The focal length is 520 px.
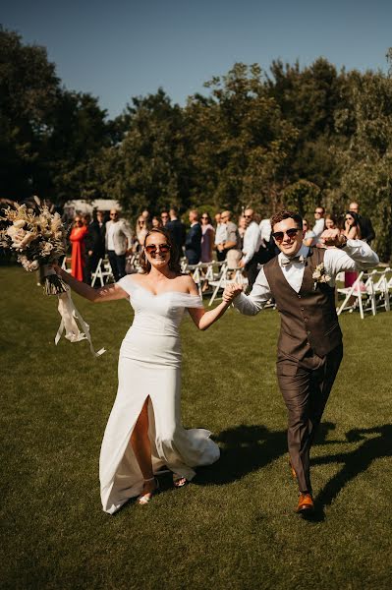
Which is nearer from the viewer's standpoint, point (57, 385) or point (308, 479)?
point (308, 479)

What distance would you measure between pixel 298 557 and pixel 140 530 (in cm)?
120

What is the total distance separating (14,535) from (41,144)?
4032cm

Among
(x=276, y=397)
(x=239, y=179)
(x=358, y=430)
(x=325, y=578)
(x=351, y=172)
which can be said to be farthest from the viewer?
(x=239, y=179)

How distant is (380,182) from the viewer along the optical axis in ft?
71.3

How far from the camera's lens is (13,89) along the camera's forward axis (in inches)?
1542

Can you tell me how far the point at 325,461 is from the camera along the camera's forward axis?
509cm

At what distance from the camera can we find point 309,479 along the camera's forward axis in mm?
4457

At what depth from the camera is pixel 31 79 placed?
39594 mm

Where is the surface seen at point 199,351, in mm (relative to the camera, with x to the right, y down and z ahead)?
(68, 980, 9078)

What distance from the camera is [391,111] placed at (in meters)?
26.0

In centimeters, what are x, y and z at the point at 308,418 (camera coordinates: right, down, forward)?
(95, 104, 440)

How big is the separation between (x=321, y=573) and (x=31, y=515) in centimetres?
229

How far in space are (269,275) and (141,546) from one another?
2.32 m

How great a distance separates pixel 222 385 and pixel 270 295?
2.97 m

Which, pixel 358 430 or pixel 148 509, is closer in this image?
pixel 148 509

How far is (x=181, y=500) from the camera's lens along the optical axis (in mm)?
4457

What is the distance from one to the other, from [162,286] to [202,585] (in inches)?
89.7

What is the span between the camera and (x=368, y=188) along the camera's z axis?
21.9 meters

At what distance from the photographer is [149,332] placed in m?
4.39

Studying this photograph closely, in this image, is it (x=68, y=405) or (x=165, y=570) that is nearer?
(x=165, y=570)

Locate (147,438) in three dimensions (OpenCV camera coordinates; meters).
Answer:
(-0.42, 1.24, 4.53)

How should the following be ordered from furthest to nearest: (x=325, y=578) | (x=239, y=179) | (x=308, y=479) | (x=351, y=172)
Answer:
(x=239, y=179) > (x=351, y=172) > (x=308, y=479) > (x=325, y=578)
